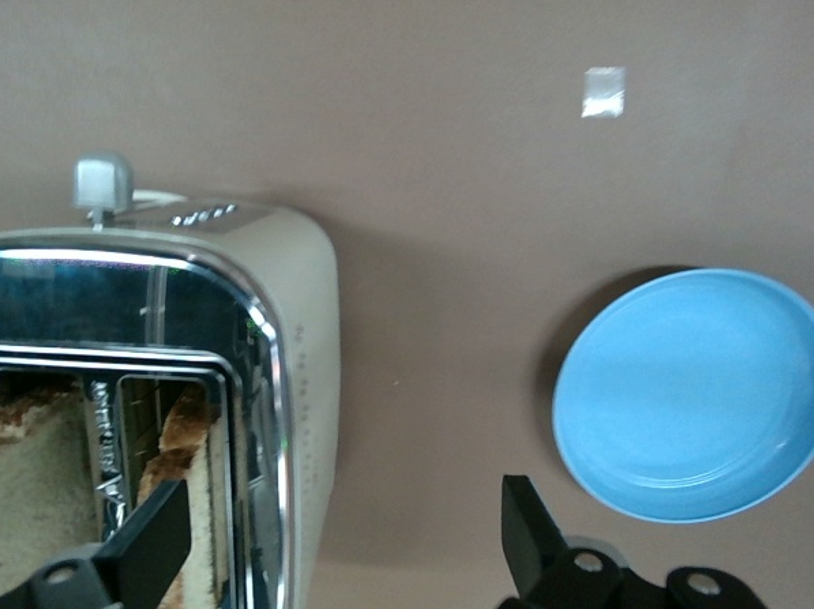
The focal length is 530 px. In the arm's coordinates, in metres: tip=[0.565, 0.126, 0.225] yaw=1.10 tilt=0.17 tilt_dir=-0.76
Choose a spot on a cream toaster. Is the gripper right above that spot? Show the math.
Cream toaster: at (304, 338)
Going straight down, the gripper lands at: (383, 294)
Offset right in the picture ~ -0.031 m
Offset up in the picture ~ 0.016 m (as if seen from straight overhead; perspective puts the point's pixel below the landing spot)
Picture right, in the arm's axes = (cos(yaw), sin(yaw)) = (cos(1.10), sin(1.10)) = (0.454, 0.891)
Picture up, in the arm's axes = (-sin(yaw), cos(yaw)) = (-0.891, 0.454)
Move = offset right * picture right + offset up * picture up = -0.031 * (0.454, 0.891) + 0.016 * (-0.891, 0.454) = (-0.028, -0.020) m
Target = tip + move = (0.565, 0.126) + (-0.028, -0.020) = (0.537, 0.106) m
Length of the move = sqrt((-0.028)**2 + (-0.020)**2) = 0.034 m
Lined up (within 0.02 m)? 0.034 >= 0.02, so no
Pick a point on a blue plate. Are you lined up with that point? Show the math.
Blue plate: at (691, 391)
Going straight down, the gripper lands at: (383, 294)
Offset right in the picture ~ 0.230 m
Offset up in the picture ~ -0.076 m
Picture right, in the arm's axes = (cos(yaw), sin(yaw)) = (cos(1.10), sin(1.10)) = (0.454, 0.891)
Picture up, in the arm's axes = (-sin(yaw), cos(yaw)) = (-0.891, 0.454)
Move = offset right * picture right + offset up * picture up = 0.230 * (0.454, 0.891) + (-0.076) * (-0.891, 0.454) = (0.172, 0.170) m
Target = tip + move = (0.565, 0.126) + (0.172, 0.170) = (0.737, 0.296) m
Length of the move = sqrt(0.172**2 + 0.170**2) = 0.242 m
Lined up (within 0.02 m)? 0.242 >= 0.02, so no
